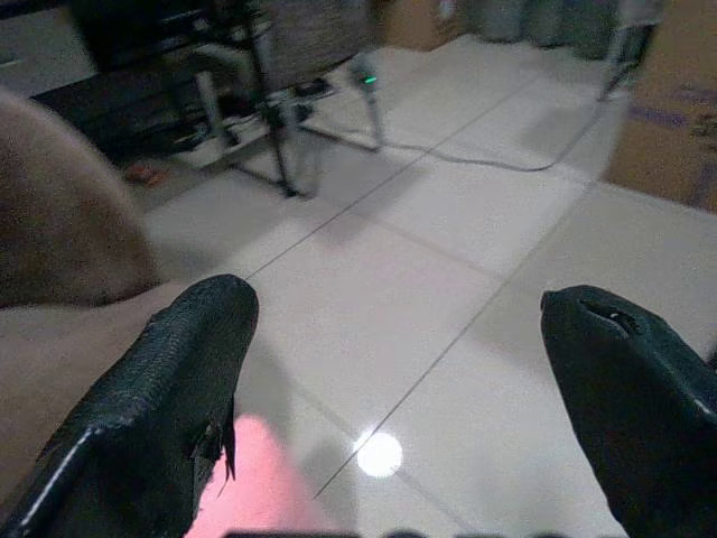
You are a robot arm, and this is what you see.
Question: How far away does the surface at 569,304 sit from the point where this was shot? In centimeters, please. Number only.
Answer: 8.7

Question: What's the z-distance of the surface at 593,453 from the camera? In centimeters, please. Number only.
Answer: 8.3

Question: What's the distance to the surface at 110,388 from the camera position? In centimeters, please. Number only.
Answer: 6.1

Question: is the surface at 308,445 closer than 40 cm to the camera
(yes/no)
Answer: no

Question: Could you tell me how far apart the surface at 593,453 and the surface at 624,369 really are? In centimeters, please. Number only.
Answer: 2.1

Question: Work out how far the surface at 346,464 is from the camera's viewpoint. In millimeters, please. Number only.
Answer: 843

